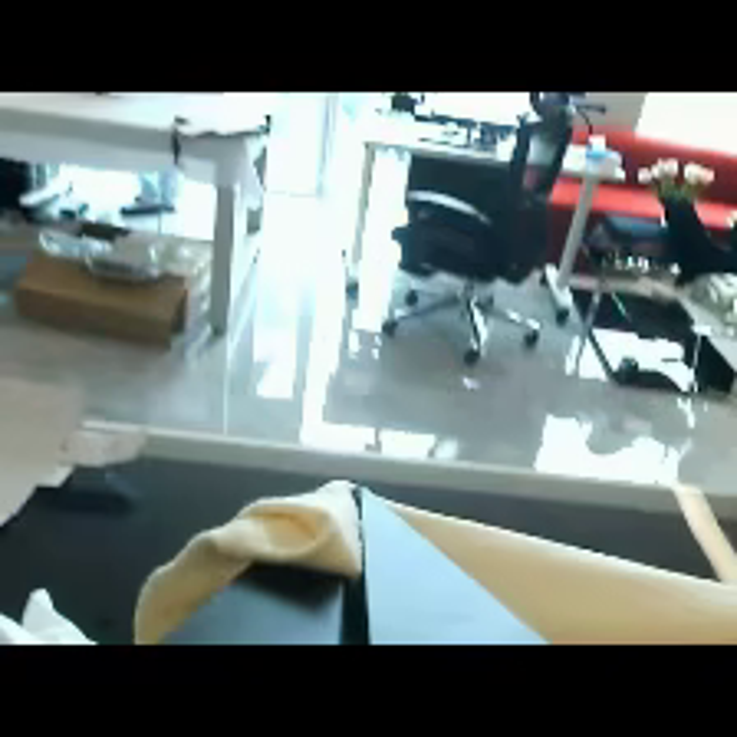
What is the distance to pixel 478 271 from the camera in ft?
9.327

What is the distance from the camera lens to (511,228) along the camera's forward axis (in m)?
2.779

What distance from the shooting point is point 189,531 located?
0.995m

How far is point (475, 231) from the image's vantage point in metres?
2.771

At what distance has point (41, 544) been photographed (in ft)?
3.077

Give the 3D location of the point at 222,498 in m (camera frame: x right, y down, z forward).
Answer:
(-0.161, 0.155, 1.048)

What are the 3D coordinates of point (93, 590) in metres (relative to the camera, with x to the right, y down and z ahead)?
(-0.278, 0.233, 0.879)

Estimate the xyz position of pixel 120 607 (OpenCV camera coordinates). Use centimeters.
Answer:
(-24.8, 25.1, 87.7)

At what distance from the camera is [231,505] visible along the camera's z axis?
1047mm

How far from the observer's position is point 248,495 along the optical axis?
1.069 m

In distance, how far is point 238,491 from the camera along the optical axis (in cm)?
107.2

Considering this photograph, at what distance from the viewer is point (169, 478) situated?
1.072 metres
